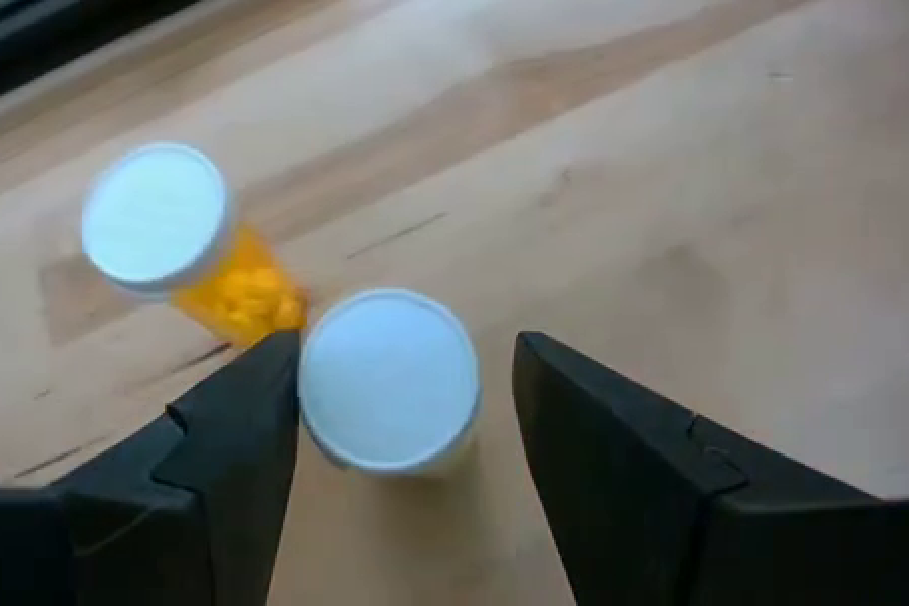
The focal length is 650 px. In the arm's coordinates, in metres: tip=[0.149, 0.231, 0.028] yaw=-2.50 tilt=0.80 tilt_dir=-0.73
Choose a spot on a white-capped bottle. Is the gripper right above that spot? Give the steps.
White-capped bottle: at (388, 380)
Where the gripper would land: (419, 363)
Gap right in the picture ≈ -0.003 m
Gap up in the picture ≈ -0.006 m
Picture right, in the arm's axes = (cos(yaw), sin(yaw)) = (cos(-2.50), sin(-2.50)) = (-0.801, -0.598)
Picture up, in the arm's axes = (-sin(yaw), cos(yaw)) = (0.598, -0.801)
Move = gap right × picture right + gap up × picture up = -0.003 × (-0.801, -0.598) + (-0.006) × (0.598, -0.801) = (-0.001, 0.007) m
Goal = tip + move = (0.149, 0.231) + (-0.001, 0.007) = (0.148, 0.238) m
Length of the move = √((-0.001)² + 0.007²) = 0.007 m
Lined up (within 0.02 m)? 0.007 < 0.02, so yes
